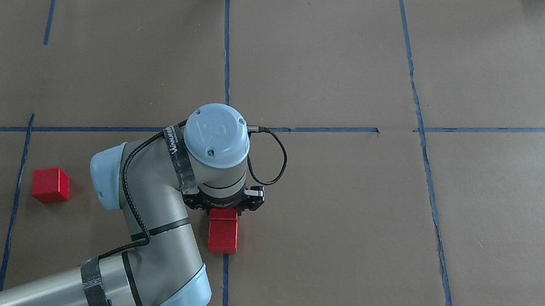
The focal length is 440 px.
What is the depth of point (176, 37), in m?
0.97
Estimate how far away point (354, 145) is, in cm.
89.0
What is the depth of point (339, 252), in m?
0.81
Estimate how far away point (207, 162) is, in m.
0.52
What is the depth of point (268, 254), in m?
0.81
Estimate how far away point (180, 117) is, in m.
0.90
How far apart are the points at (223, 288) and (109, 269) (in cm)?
31.7
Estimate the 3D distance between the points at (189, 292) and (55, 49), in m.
0.70
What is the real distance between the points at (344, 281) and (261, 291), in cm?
15.1
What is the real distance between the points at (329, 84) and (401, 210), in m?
0.30
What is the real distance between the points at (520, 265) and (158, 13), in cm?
90.1
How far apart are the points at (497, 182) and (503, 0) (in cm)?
46.9
